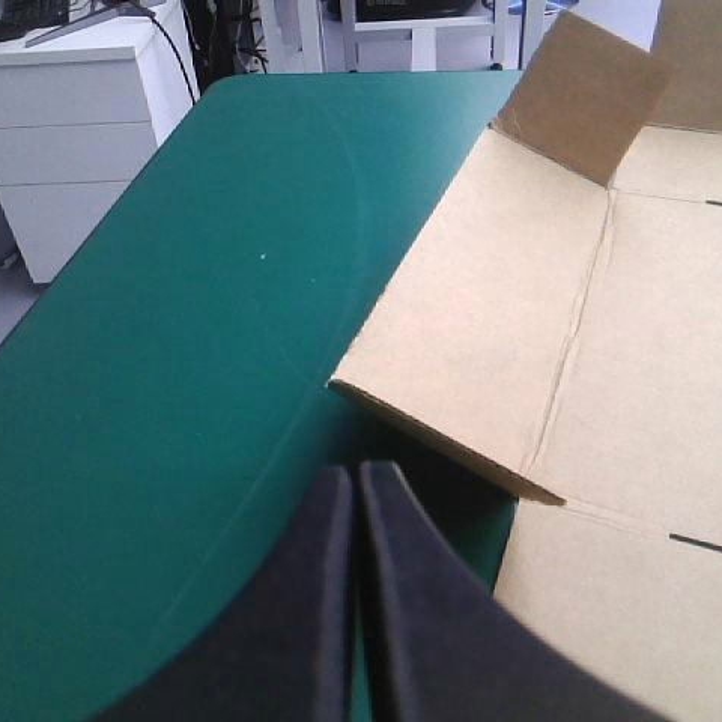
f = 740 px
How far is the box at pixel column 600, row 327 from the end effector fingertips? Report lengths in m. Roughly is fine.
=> 0.32 m
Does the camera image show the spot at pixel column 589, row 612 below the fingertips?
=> yes
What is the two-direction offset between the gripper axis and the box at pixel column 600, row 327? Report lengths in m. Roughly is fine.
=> 0.14 m right, 0.07 m down
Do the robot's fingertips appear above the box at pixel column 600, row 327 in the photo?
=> no
